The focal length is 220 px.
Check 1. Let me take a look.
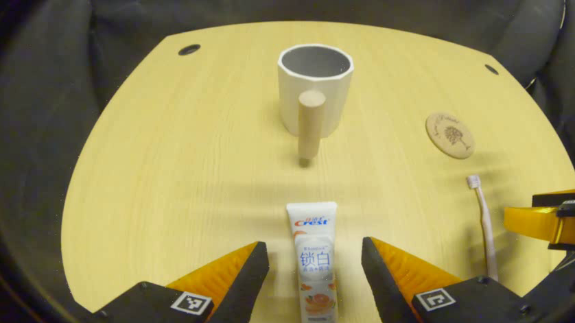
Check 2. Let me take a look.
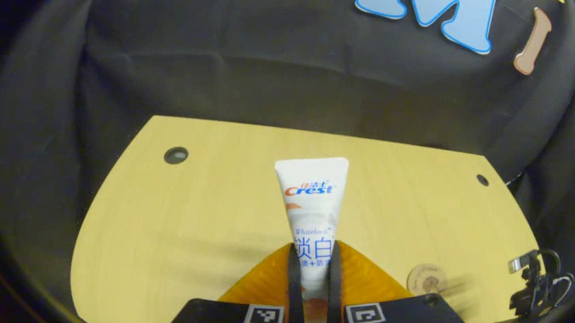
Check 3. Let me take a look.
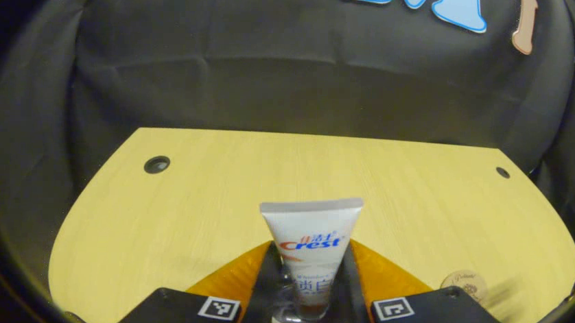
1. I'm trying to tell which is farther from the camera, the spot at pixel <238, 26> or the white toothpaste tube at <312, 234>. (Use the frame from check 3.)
the spot at pixel <238, 26>
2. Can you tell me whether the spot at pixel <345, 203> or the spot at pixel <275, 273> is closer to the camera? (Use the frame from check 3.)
the spot at pixel <345, 203>
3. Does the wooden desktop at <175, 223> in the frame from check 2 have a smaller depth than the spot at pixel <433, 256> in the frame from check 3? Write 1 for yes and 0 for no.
0
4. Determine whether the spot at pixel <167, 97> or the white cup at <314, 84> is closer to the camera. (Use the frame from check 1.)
the white cup at <314, 84>
